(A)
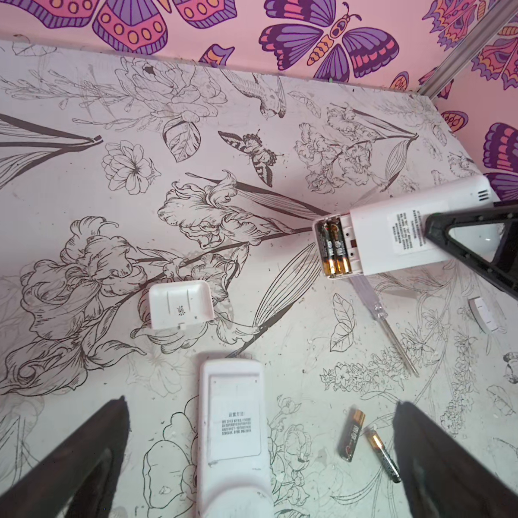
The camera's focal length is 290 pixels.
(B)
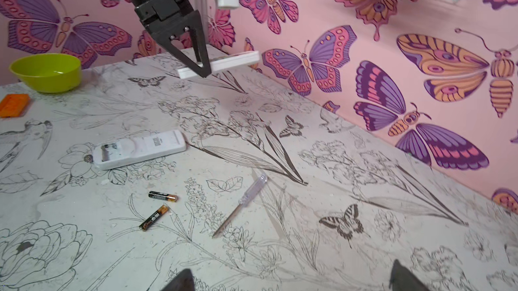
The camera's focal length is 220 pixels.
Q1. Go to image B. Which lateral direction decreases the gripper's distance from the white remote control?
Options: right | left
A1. left

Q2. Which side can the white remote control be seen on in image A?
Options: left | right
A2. right

